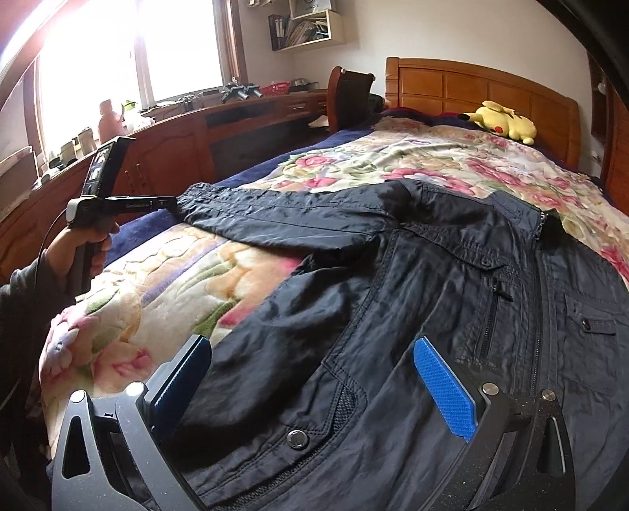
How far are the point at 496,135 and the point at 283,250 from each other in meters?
1.42

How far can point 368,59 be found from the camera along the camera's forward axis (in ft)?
4.45

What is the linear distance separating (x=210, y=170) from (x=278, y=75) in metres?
1.27

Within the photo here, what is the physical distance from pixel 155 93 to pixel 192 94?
26.0cm

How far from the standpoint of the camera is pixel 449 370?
0.08 metres

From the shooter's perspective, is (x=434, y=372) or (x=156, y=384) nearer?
(x=156, y=384)

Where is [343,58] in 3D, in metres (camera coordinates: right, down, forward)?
(0.202, -1.674, 1.438)

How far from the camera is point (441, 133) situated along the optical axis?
101.8 centimetres

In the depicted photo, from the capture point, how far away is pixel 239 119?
3.666ft

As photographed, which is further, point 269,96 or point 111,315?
point 269,96

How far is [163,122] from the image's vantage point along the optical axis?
75.3 centimetres

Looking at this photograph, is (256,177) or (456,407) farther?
(256,177)

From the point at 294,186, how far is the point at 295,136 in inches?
46.86

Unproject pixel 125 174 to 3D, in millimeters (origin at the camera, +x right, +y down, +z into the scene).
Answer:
(-762, -377, 713)

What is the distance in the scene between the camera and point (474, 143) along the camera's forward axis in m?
0.91

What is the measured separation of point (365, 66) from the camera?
1.41 metres

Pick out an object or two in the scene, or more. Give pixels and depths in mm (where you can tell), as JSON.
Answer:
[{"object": "chair", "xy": [349, 98], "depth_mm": 1075}, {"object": "snap button", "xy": [297, 438]}, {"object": "floral blanket", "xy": [413, 161], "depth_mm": 659}, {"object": "yellow plush toy", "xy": [501, 119], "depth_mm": 913}, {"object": "headboard", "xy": [483, 90], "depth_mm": 1000}, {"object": "dark navy jacket", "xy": [451, 298]}]

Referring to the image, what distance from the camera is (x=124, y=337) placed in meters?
0.22
